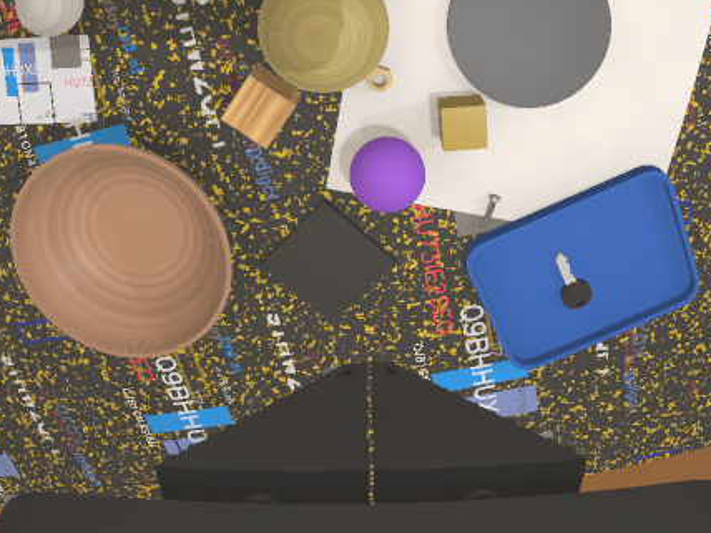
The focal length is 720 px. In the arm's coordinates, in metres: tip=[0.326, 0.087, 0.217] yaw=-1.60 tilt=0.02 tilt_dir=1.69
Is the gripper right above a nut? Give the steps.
Nut: pixel (384, 85)
Going straight down, the gripper lands at: (375, 92)
Error right in the image ≈ 0.006 m
Error up in the image ≈ 0.006 m
Image right, in the arm's axes = (cos(yaw), sin(yaw)) = (cos(-1.60), sin(-1.60)) = (-0.029, -1.000)
Image up, in the arm's axes = (-sin(yaw), cos(yaw)) = (1.000, -0.029)
Move = error right × image right + error up × image up = 0.006 × (-0.029, -1.000) + 0.006 × (1.000, -0.029) = (0.006, -0.006) m
Target = tip + move = (0.326, 0.087) + (0.006, -0.006) = (0.332, 0.081) m
Length of the move = √(0.006² + (-0.006)²) = 0.008 m
Lined up (within 0.02 m)? 0.008 < 0.02, so yes
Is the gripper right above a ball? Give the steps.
Ball: pixel (387, 175)
Going straight down, the gripper lands at: (375, 92)
Error right in the image ≈ 0.007 m
Error up in the image ≈ -0.035 m
Image right, in the arm's axes = (cos(yaw), sin(yaw)) = (cos(-1.60), sin(-1.60)) = (-0.029, -1.000)
Image up, in the arm's axes = (-sin(yaw), cos(yaw)) = (1.000, -0.029)
Move = error right × image right + error up × image up = 0.007 × (-0.029, -1.000) + (-0.035) × (1.000, -0.029) = (-0.035, -0.006) m
Target = tip + move = (0.326, 0.087) + (-0.035, -0.006) = (0.291, 0.081) m
Length of the move = √((-0.035)² + (-0.006)²) = 0.036 m
Lined up (within 0.02 m)? 0.036 ≥ 0.02, so no
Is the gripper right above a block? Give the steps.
Block: pixel (462, 123)
Going straight down, the gripper lands at: (375, 92)
Error right in the image ≈ 0.047 m
Error up in the image ≈ -0.012 m
Image right, in the arm's axes = (cos(yaw), sin(yaw)) = (cos(-1.60), sin(-1.60)) = (-0.029, -1.000)
Image up, in the arm's axes = (-sin(yaw), cos(yaw)) = (1.000, -0.029)
Move = error right × image right + error up × image up = 0.047 × (-0.029, -1.000) + (-0.012) × (1.000, -0.029) = (-0.013, -0.047) m
Target = tip + move = (0.326, 0.087) + (-0.013, -0.047) = (0.313, 0.040) m
Length of the move = √((-0.013)² + (-0.047)²) = 0.049 m
Lined up (within 0.02 m)? 0.049 ≥ 0.02, so no
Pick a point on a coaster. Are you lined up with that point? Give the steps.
Coaster: pixel (529, 25)
Going straight down, the gripper lands at: (375, 92)
Error right in the image ≈ 0.086 m
Error up in the image ≈ 0.040 m
Image right, in the arm's axes = (cos(yaw), sin(yaw)) = (cos(-1.60), sin(-1.60)) = (-0.029, -1.000)
Image up, in the arm's axes = (-sin(yaw), cos(yaw)) = (1.000, -0.029)
Move = error right × image right + error up × image up = 0.086 × (-0.029, -1.000) + 0.040 × (1.000, -0.029) = (0.038, -0.087) m
Target = tip + move = (0.326, 0.087) + (0.038, -0.087) = (0.364, 0.000) m
Length of the move = √(0.038² + (-0.087)²) = 0.095 m
Lined up (within 0.02 m)? 0.095 ≥ 0.02, so no
